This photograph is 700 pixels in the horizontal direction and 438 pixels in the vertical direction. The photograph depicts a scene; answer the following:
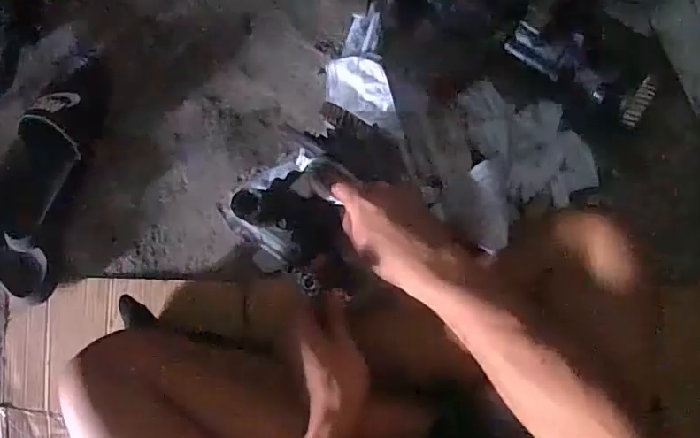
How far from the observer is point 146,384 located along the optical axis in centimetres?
46.6

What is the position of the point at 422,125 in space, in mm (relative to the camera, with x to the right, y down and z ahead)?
(88, -115, 652)

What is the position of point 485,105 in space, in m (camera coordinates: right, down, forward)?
(0.162, -0.139, 0.631)

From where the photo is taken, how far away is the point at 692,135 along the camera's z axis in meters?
0.576

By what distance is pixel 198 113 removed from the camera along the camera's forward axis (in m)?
0.705

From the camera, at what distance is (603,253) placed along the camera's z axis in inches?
17.01

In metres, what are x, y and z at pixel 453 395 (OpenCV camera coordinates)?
(0.095, 0.158, 0.468)

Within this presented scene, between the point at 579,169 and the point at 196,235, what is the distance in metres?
0.476

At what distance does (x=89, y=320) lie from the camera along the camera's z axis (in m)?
0.679

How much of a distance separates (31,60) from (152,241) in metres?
0.389

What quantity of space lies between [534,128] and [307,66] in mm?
301

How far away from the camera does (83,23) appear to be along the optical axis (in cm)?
75.0

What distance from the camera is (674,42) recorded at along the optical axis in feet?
2.021

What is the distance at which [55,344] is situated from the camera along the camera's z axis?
67.3 cm

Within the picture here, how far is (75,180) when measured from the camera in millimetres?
703
